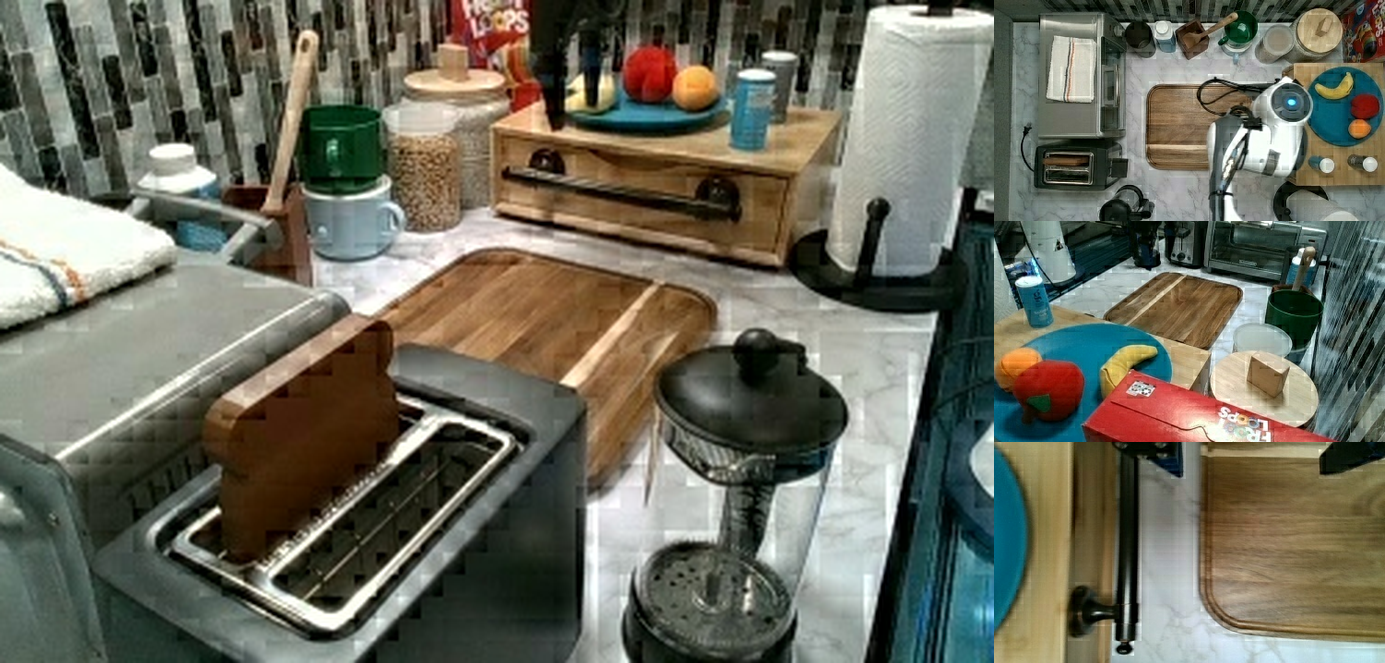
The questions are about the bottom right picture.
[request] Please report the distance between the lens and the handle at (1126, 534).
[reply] 28.6 cm.
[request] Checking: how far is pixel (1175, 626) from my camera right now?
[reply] 36.3 cm.
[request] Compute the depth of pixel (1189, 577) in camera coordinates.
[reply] 36.8 cm.
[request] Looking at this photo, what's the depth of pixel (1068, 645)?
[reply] 24.8 cm.
